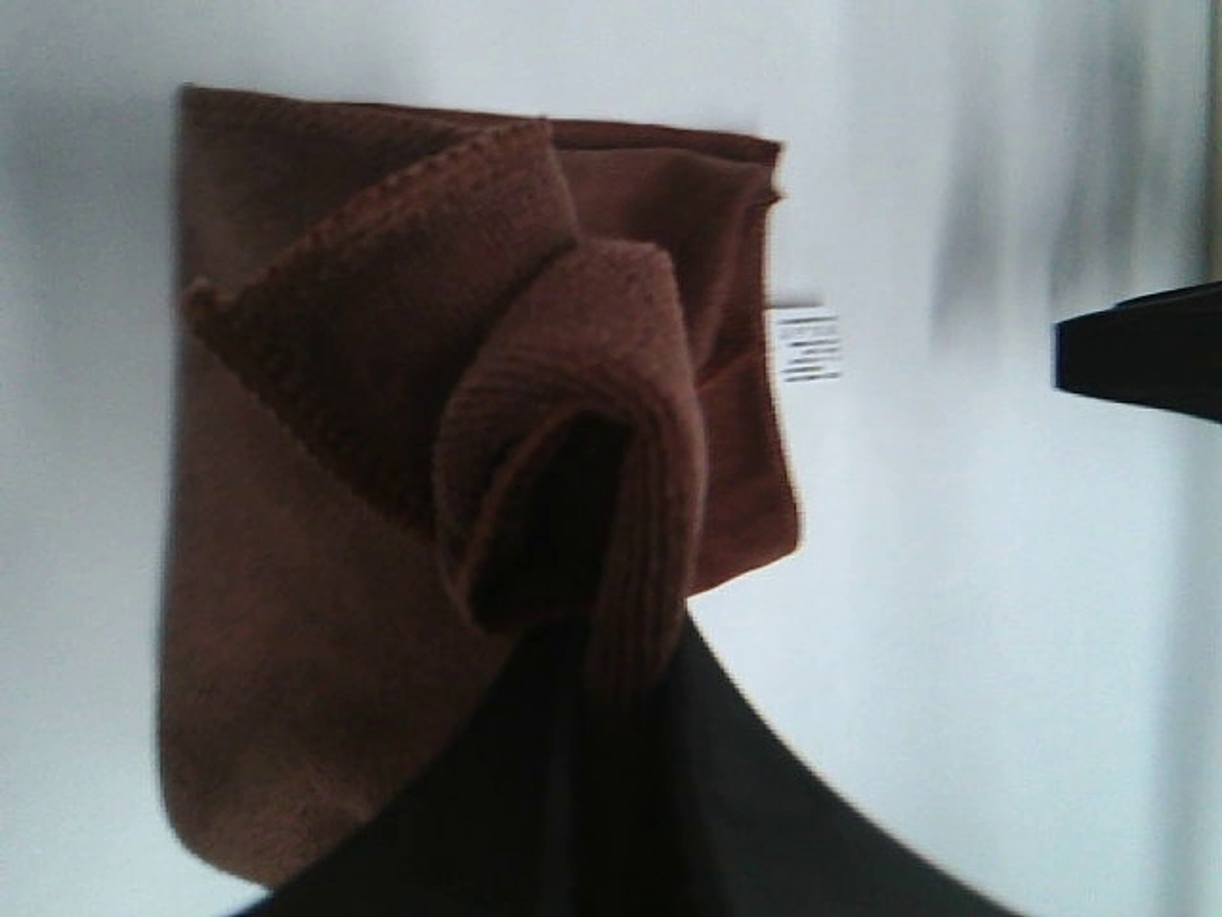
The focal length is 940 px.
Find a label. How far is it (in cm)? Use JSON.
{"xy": [806, 344], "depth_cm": 31.2}
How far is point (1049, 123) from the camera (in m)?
0.376
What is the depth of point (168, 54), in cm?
20.0
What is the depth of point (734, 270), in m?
0.282
